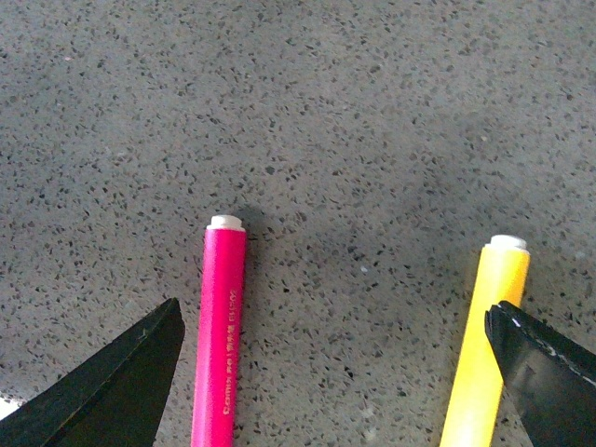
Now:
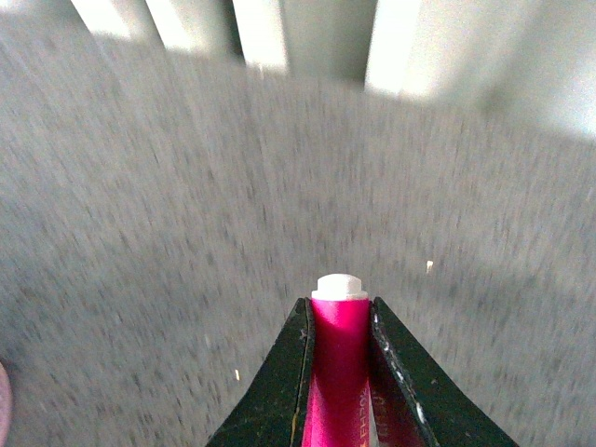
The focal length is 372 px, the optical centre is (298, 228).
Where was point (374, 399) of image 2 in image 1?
on the gripper
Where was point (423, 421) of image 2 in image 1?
on the gripper
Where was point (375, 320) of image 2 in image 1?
on the gripper
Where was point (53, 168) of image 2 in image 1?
out of view
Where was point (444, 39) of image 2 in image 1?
out of view
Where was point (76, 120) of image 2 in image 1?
out of view
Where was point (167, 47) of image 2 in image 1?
out of view
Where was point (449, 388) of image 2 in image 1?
on the gripper
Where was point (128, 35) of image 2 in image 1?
out of view
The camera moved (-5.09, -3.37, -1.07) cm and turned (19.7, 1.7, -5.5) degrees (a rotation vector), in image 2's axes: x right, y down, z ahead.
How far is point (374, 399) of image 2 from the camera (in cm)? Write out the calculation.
Same point in image 1: it moves with the camera, so can't triangulate
Estimated depth ≈ 7.9 cm
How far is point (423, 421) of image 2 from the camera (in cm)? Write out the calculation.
Same point in image 1: it moves with the camera, so can't triangulate
Estimated depth ≈ 5.9 cm
